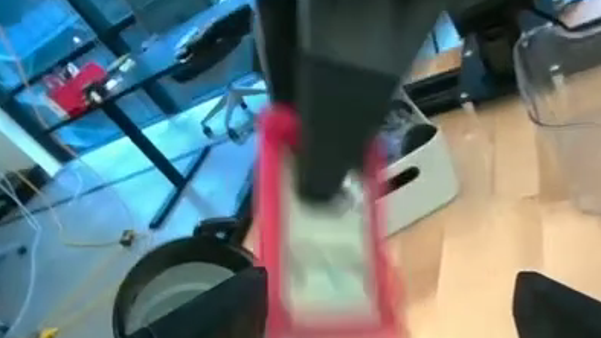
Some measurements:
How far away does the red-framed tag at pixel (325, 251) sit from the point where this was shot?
around 0.127 meters
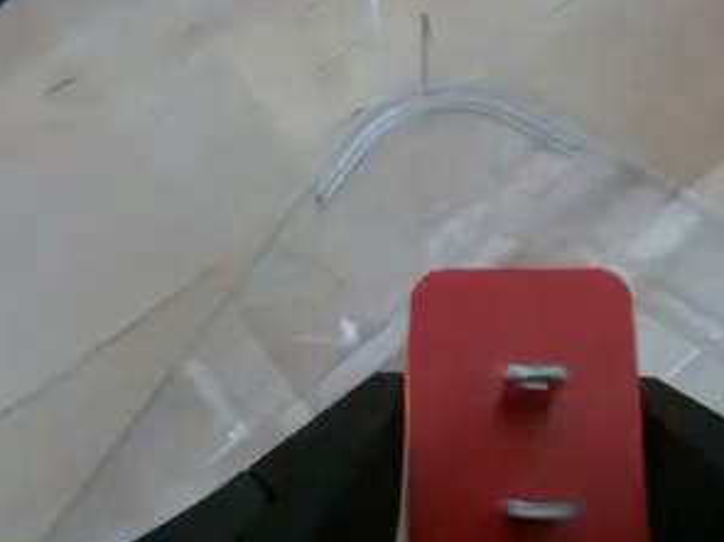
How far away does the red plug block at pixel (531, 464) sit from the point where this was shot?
around 0.088 meters
